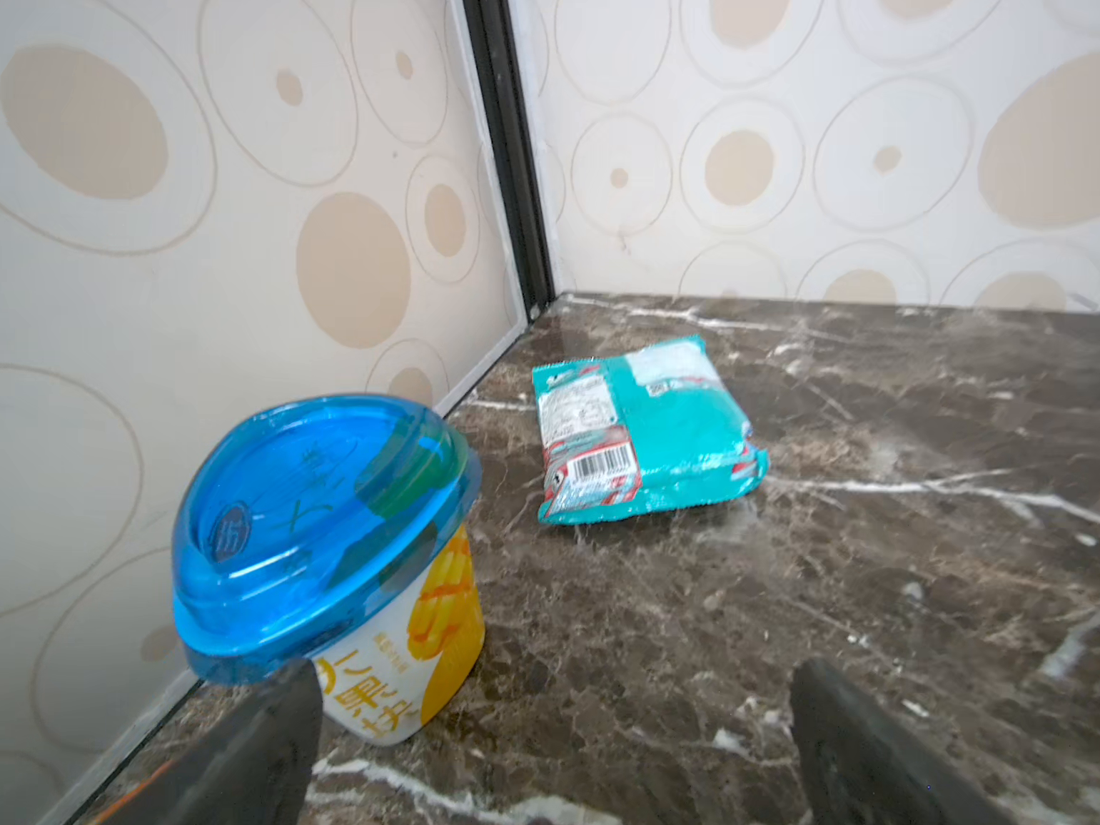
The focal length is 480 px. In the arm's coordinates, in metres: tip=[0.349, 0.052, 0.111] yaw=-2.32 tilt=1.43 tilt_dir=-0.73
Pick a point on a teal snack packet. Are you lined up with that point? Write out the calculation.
Teal snack packet: at (646, 429)
Going straight down, the gripper lands: below the image
Offset right in the image ~ 0.044 m
Offset up in the image ~ 0.172 m
Image right, in the arm's axes = (cos(yaw), sin(yaw)) = (cos(-2.32), sin(-2.32)) = (-0.681, -0.732)
Image up, in the arm's axes = (-sin(yaw), cos(yaw)) = (0.732, -0.681)
Move = offset right * image right + offset up * image up = 0.044 * (-0.681, -0.732) + 0.172 * (0.732, -0.681) = (0.096, -0.149) m
Target = tip + move = (0.349, 0.052) + (0.096, -0.149) = (0.445, -0.097) m
Distance to move = sqrt(0.096**2 + (-0.149)**2) = 0.177 m
Lined up (within 0.02 m)? 0.177 >= 0.02, so no
